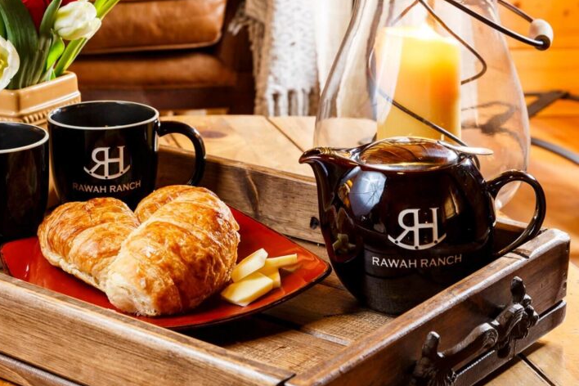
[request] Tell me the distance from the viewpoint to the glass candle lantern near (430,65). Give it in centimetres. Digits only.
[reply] 144.1
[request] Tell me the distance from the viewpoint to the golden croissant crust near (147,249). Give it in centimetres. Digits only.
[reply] 114.9
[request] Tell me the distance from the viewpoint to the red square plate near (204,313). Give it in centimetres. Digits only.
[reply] 116.1
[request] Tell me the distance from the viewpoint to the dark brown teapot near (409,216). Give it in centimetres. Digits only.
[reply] 115.5
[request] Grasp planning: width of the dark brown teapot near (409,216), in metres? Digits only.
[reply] 0.172
